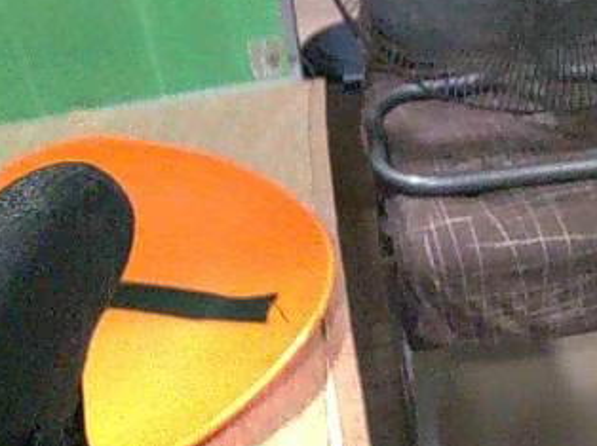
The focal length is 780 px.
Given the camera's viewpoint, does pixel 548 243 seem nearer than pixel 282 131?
No

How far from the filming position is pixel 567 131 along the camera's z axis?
2.821 feet

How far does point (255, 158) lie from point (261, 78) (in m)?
0.088

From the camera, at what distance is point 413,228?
80.0cm

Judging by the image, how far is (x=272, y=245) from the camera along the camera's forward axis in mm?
361

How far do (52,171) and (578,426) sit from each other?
103.1 centimetres

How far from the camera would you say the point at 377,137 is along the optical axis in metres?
0.912

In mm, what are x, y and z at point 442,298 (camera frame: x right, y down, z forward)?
(141, 75, 788)

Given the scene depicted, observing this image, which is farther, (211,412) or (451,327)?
(451,327)

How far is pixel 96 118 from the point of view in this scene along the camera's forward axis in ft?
1.657

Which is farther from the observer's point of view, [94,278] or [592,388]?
[592,388]

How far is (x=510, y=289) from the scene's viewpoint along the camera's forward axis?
2.545 feet

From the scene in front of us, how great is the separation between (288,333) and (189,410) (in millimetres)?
48

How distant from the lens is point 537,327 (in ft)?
2.623

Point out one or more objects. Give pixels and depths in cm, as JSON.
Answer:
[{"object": "chair", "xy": [525, 236], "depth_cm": 77.0}]

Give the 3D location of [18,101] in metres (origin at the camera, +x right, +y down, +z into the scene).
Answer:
(-0.184, -0.079, 0.505)

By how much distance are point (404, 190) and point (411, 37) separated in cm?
16.4

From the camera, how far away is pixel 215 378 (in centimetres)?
31.1
